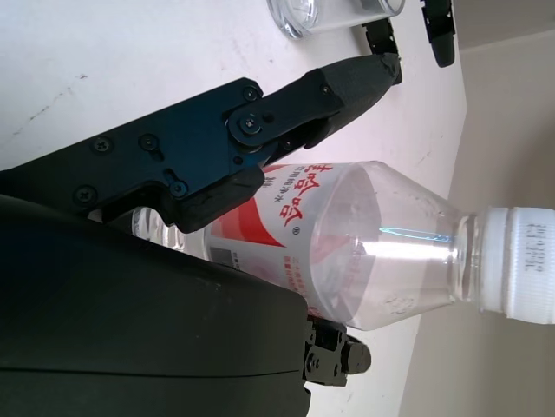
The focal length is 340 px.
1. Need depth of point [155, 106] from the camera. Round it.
18 cm
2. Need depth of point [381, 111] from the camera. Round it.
43 cm
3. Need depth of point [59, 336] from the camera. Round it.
5 cm
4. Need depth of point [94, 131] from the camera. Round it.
16 cm
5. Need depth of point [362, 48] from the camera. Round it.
37 cm
